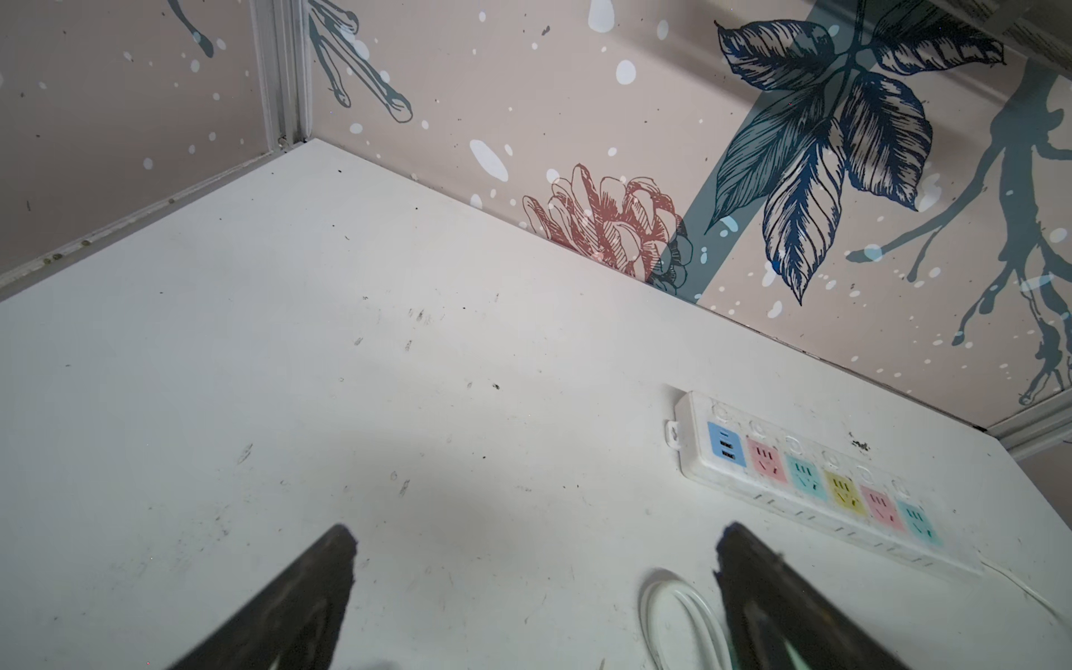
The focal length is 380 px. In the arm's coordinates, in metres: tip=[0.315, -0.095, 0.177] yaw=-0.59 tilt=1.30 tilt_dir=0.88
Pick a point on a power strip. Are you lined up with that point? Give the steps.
Power strip: at (813, 482)
Going straight down, the gripper lands at: (420, 659)
Error right in the image ~ 0.329 m
Error up in the image ~ 0.127 m
Image right, in the arm's axes = (cos(yaw), sin(yaw)) = (cos(-0.59), sin(-0.59)) = (0.831, -0.556)
Image up, in the arm's axes = (-sin(yaw), cos(yaw)) = (0.556, 0.831)
Move = error right * image right + error up * image up = 0.329 * (0.831, -0.556) + 0.127 * (0.556, 0.831) = (0.344, -0.077) m
New position = tip + move = (0.315, -0.095) + (0.344, -0.077) = (0.659, -0.172) m
Length of the move = sqrt(0.344**2 + (-0.077)**2) = 0.353 m
Lined up (within 0.02 m)? 0.353 >= 0.02, so no
